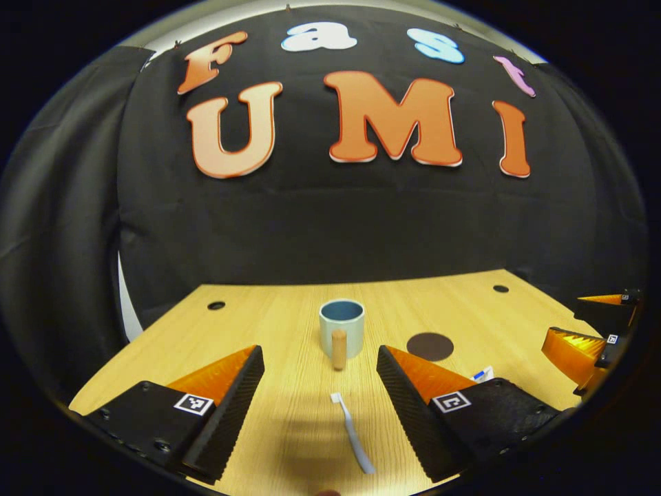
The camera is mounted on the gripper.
Find which of the dark round coaster near (430, 345) and the wooden desktop near (264, 324) lies farther from the camera.
Answer: The wooden desktop.
depth of the cup near (341, 324)
Answer: 29.4 cm.
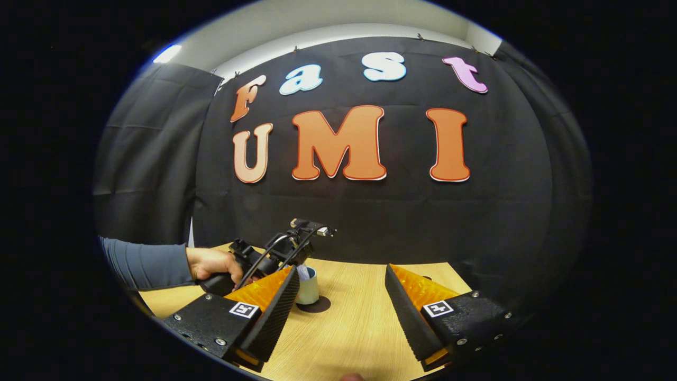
Find which of the coaster near (317, 305) and the spot at pixel (414, 215) lies farther from the camera.
Answer: The spot at pixel (414, 215).
depth of the spot at pixel (333, 271)
Answer: 53.6 cm.
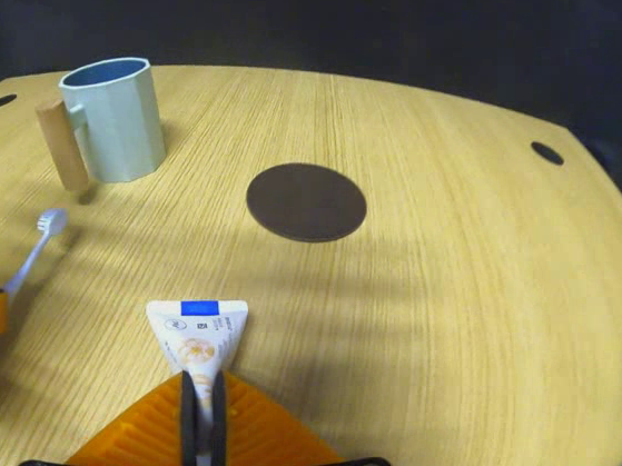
Find which of the spot at pixel (280, 288) and the coaster near (306, 201) lies farther from the camera.
Answer: The coaster near (306, 201).
depth of the spot at pixel (434, 12)
Answer: 36.2 cm.
